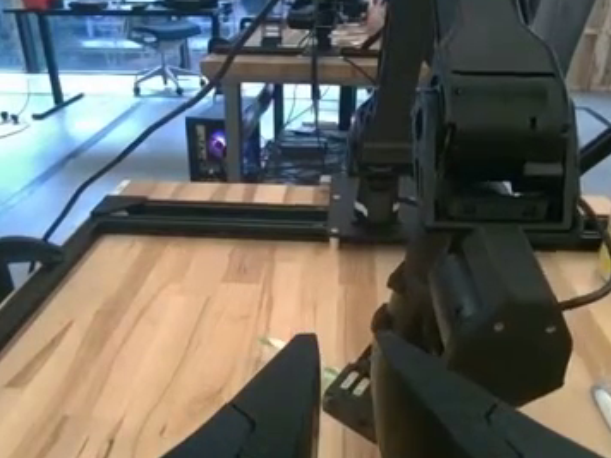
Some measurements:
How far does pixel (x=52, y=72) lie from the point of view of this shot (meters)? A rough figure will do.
Estimated at 4.62 meters.

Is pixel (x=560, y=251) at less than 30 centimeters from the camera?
No

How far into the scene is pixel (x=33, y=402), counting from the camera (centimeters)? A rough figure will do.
About 45 centimeters.

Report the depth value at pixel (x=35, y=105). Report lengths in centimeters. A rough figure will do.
Estimated at 461 centimeters.

